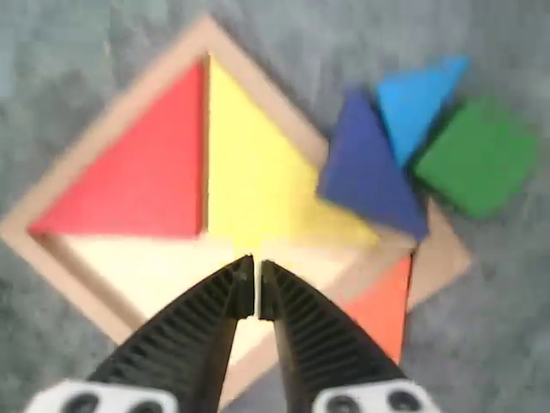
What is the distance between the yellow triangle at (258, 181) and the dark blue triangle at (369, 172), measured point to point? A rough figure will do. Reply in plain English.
It comes to 0.04 meters.

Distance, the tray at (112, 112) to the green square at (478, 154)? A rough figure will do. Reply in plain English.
Close to 0.14 meters.

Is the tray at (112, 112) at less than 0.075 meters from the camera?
no

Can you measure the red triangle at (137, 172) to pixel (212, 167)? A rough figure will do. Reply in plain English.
0.03 meters

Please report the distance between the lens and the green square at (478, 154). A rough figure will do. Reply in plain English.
I'd estimate 0.15 meters.

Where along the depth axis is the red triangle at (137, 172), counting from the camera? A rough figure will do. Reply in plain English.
That's 0.15 meters.

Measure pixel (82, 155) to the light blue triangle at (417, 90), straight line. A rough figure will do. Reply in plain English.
It's about 0.13 meters.

